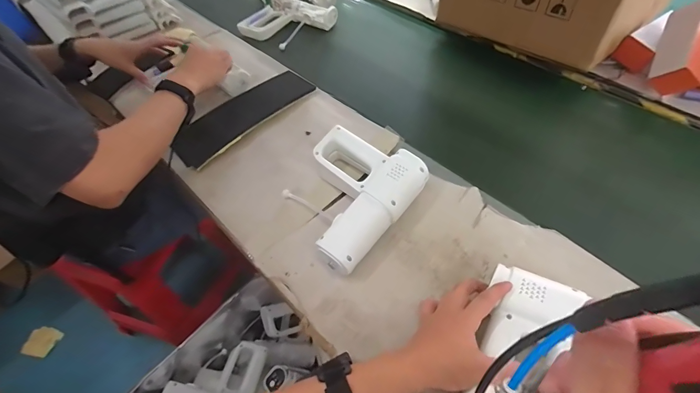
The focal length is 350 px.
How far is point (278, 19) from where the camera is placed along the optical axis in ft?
3.225

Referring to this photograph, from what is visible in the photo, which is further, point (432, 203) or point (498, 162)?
point (498, 162)

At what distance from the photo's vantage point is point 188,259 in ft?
4.215

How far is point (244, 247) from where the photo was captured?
1.803 ft

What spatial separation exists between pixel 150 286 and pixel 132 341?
494 millimetres

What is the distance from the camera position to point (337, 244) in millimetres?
490

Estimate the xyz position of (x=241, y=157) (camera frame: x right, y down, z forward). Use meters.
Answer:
(-0.211, -0.075, 0.684)

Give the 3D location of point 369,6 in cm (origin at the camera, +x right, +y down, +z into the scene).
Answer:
(5.4, -52.2, 96.7)

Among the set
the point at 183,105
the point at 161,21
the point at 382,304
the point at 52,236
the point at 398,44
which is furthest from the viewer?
the point at 161,21

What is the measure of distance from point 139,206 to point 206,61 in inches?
13.26

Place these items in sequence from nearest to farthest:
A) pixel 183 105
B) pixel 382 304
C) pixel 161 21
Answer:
pixel 382 304
pixel 183 105
pixel 161 21

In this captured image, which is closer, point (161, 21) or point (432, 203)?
point (432, 203)

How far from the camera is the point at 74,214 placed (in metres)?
0.683

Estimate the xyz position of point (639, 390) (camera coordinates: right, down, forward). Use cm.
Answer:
(10.4, 7.0, 12.6)

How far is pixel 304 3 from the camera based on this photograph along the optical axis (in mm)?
1019

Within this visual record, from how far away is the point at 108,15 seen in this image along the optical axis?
940 mm

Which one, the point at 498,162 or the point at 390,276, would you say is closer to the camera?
the point at 390,276

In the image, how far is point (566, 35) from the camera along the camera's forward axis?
68.4 centimetres

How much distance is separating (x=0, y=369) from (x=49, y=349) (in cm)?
13.1

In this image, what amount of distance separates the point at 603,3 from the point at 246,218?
738 millimetres

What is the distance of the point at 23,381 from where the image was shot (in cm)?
116.5

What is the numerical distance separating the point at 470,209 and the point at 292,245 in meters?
0.286

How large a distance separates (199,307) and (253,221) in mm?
682
